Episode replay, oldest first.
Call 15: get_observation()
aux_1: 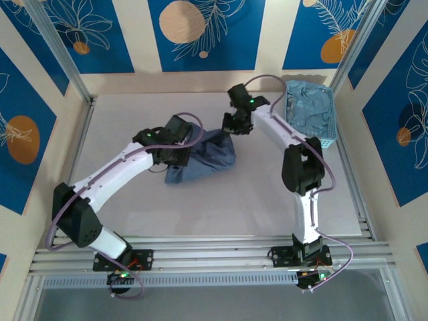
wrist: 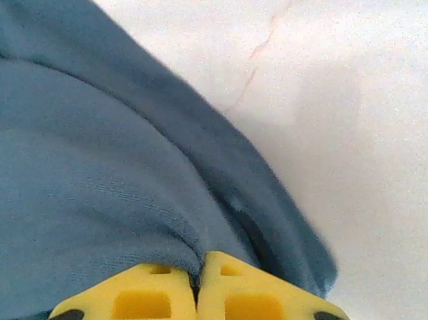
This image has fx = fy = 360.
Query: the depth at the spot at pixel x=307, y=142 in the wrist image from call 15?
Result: 18.8cm
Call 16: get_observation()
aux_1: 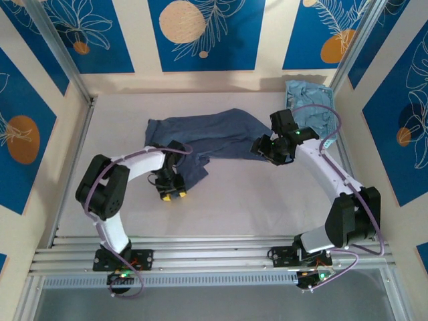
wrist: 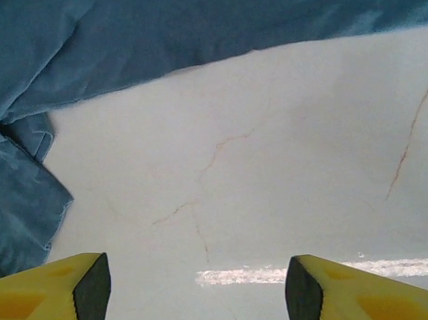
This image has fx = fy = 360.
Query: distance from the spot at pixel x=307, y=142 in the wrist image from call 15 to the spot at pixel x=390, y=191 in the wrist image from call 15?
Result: 4.6cm
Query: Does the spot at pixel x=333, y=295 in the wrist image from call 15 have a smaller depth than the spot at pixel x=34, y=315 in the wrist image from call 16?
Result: no
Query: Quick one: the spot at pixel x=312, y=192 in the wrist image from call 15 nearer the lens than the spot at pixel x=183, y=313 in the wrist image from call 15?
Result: no
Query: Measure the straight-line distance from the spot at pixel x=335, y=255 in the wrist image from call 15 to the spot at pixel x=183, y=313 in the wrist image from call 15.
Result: 15.0cm
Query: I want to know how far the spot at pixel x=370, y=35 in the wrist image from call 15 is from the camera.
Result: 17.1cm
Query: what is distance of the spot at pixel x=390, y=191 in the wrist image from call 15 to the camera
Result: 18.2cm
